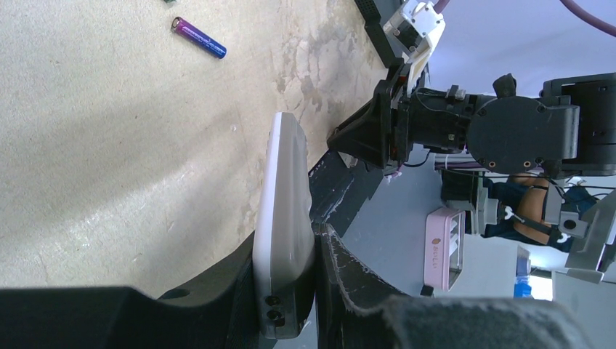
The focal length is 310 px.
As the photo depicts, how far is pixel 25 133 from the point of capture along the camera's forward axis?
15.9 cm

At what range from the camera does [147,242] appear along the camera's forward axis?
216mm

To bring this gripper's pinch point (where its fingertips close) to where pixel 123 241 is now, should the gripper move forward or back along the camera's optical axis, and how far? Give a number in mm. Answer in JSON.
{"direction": "forward", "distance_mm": 54}

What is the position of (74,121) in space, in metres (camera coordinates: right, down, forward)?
(-0.137, -0.032, 0.177)

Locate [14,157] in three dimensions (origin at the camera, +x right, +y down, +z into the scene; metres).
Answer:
(-0.151, -0.010, 0.157)

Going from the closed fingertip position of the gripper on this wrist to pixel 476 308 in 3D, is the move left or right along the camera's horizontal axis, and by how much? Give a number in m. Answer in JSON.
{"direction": "right", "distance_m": 0.026}

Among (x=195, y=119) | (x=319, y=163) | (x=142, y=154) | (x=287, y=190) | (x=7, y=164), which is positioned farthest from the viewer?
(x=319, y=163)

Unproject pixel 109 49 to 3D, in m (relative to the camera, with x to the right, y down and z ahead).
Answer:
(-0.125, -0.079, 0.189)

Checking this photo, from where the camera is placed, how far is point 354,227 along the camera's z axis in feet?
1.516

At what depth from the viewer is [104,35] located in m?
0.187

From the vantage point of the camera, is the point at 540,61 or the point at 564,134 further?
the point at 540,61

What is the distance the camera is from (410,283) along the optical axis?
2.313 ft

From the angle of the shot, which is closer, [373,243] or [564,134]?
[564,134]

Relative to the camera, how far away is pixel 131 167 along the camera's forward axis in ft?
0.670

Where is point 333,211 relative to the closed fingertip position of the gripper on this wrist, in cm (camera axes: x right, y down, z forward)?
(3.4, 2.1, 25.8)

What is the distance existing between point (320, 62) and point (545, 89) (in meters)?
0.230

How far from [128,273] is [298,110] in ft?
0.740

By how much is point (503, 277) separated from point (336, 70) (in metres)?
3.116

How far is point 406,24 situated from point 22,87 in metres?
0.258

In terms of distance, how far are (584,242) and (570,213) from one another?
76mm

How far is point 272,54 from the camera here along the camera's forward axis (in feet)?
1.009

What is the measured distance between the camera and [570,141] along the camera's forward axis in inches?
8.37

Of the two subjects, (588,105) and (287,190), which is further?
(588,105)

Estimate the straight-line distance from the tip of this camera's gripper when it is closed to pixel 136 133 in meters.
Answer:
0.134

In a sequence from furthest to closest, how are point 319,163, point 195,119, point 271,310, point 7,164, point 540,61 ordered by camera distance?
point 540,61
point 319,163
point 195,119
point 7,164
point 271,310

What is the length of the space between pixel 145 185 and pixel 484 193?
1438 mm

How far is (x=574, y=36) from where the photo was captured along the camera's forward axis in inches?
21.97
